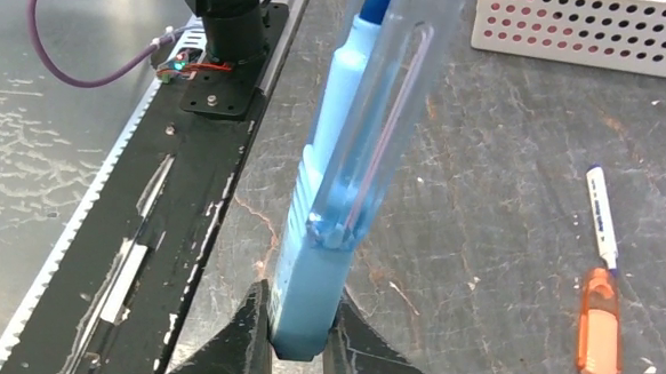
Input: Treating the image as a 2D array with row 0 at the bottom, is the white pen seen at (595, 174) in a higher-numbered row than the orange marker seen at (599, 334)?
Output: Yes.
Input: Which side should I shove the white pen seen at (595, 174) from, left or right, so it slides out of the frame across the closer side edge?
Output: Left.
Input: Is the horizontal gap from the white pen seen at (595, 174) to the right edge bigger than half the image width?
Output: No.
